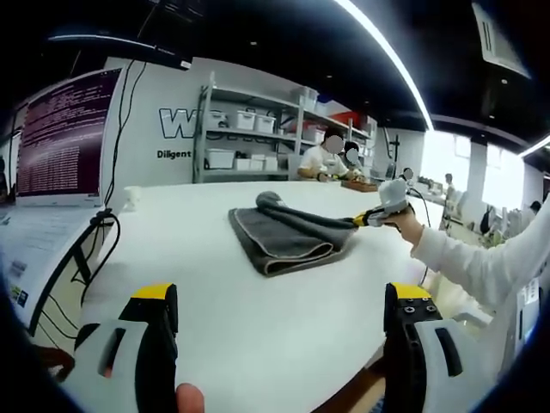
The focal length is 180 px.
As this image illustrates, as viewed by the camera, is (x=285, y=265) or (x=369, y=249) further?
(x=369, y=249)

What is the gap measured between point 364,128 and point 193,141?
476.6 centimetres

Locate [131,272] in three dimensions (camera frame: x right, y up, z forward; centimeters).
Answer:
(-27.4, -12.4, 24.0)

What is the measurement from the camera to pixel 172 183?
2405 millimetres

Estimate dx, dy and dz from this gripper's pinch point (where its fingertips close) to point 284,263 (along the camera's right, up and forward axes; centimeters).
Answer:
(1.3, -6.2, 21.9)

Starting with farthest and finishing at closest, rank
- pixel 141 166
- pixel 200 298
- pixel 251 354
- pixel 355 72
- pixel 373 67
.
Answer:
pixel 355 72 > pixel 373 67 > pixel 141 166 > pixel 200 298 > pixel 251 354

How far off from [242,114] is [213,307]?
7.703 ft

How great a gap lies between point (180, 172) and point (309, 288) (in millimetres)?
2722

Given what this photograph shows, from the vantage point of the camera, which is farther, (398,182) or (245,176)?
(245,176)

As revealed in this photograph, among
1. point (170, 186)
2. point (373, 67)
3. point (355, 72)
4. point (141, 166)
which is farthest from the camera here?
point (355, 72)

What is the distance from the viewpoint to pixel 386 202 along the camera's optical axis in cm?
38.5

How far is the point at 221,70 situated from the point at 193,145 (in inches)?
54.21

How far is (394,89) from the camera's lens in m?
2.868

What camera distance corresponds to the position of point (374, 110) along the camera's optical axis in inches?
169.46

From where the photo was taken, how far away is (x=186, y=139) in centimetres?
235.1

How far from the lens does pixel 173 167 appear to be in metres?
2.347

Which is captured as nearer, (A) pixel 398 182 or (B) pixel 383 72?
(A) pixel 398 182

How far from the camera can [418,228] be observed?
32.6 centimetres

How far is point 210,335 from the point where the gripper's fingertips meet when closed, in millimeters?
147

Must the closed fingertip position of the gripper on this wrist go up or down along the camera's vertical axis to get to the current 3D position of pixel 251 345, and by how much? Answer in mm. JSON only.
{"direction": "down", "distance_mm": 118}

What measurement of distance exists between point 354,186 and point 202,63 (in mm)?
2872

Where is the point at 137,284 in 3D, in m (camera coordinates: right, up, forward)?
(-0.242, -0.134, 0.219)

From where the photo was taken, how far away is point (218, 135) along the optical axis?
2643 millimetres

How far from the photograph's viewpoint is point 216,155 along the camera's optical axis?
2.360 metres

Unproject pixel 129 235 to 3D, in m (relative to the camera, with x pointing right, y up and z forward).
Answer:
(-0.398, -0.078, 0.360)

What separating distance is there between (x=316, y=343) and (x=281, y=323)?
0.057m

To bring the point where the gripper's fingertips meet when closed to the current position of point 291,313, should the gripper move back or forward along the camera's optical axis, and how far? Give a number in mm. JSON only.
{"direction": "forward", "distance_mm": 107}
